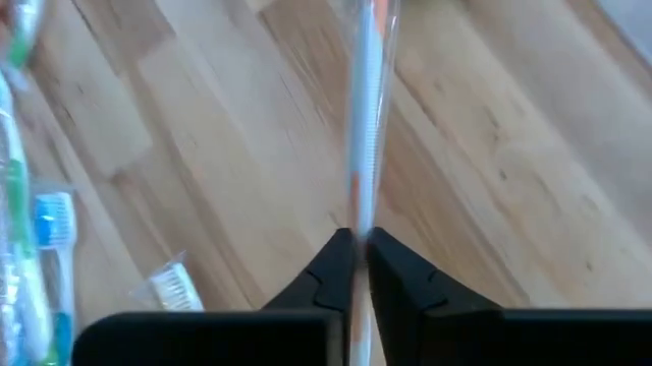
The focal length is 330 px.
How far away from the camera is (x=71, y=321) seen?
0.174 meters

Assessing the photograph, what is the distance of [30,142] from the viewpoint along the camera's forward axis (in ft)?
0.637

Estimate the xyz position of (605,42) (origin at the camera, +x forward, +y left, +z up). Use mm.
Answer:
(165, -138, 71)

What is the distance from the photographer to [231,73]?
0.185m

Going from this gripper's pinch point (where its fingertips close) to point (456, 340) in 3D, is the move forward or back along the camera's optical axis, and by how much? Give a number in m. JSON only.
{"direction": "back", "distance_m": 0.064}

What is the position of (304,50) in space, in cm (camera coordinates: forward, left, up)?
(18.2, 1.6, 7.4)

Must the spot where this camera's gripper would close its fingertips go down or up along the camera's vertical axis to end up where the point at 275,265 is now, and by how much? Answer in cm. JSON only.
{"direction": "down", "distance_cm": 2.5}

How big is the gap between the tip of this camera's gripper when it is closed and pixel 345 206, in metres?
0.062

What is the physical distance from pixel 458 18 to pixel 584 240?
0.423 feet

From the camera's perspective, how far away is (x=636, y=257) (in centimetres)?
15.4

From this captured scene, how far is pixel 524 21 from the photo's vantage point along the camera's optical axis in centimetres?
17.0

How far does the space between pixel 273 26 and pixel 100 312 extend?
18.6cm

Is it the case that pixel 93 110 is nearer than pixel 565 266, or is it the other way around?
pixel 565 266

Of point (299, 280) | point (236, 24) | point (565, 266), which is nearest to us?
point (299, 280)

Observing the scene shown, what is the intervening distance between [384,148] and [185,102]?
0.377ft

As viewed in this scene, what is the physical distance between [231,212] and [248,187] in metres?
0.016

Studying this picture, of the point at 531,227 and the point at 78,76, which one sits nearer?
the point at 531,227

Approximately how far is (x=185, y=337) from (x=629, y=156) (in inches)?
8.07

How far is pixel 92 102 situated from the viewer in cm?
19.3

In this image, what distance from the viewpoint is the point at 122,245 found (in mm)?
182

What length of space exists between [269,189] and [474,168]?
0.106 metres

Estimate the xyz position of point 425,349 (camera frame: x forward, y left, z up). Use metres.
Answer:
(0.056, -0.016, -0.029)

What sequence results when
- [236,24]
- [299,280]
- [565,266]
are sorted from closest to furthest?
1. [299,280]
2. [565,266]
3. [236,24]

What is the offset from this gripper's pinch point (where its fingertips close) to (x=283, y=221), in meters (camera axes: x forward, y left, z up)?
(0.065, 0.036, -0.002)

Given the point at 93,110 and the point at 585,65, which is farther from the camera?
the point at 93,110

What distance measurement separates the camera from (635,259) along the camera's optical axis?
15.4cm

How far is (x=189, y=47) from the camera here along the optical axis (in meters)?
0.189
